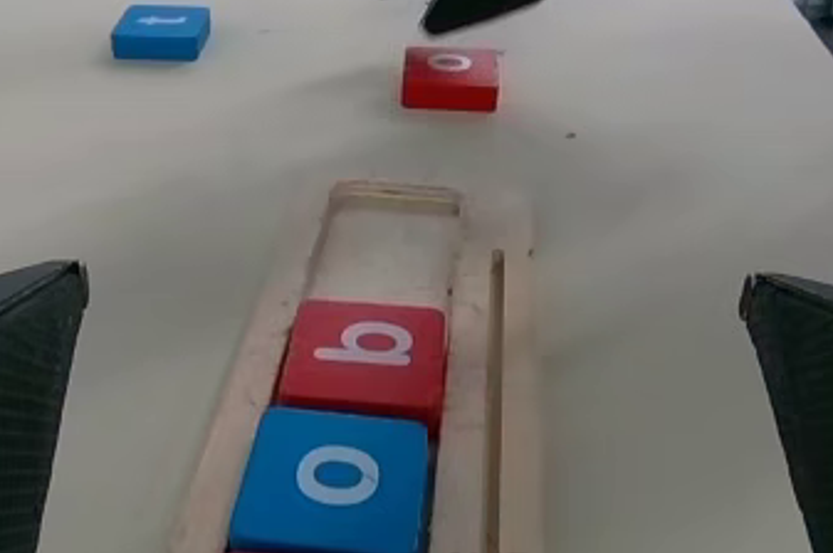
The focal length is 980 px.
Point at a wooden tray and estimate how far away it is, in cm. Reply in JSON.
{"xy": [389, 243], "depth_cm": 23.2}
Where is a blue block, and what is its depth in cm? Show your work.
Location: (334, 482)
Opposite edges: (246, 476), (425, 498)
Size in pixels = √((425 − 246)² + (498 − 476)²) = 180 px
Real size ≈ 2.9 cm
Distance from the camera = focal length × real size / size in pixels = 980 × 2.9 / 180 = 15.8 cm
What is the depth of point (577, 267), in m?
0.231
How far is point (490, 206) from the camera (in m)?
0.244
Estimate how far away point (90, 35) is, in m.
0.357
